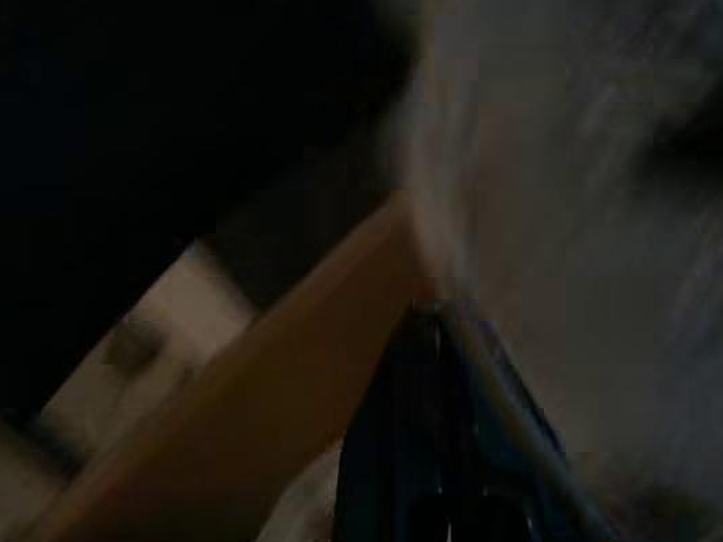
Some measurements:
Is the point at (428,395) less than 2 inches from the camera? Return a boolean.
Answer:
false
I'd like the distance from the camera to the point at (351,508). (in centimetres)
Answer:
Approximately 7.1 centimetres.
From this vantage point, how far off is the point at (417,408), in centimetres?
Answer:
7.8 centimetres or so.
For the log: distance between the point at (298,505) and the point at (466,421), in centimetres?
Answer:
Roughly 35.9 centimetres.
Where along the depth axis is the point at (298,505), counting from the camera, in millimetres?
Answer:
I'd say 396 millimetres.
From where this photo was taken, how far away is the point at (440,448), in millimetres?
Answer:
Estimated at 75 millimetres.
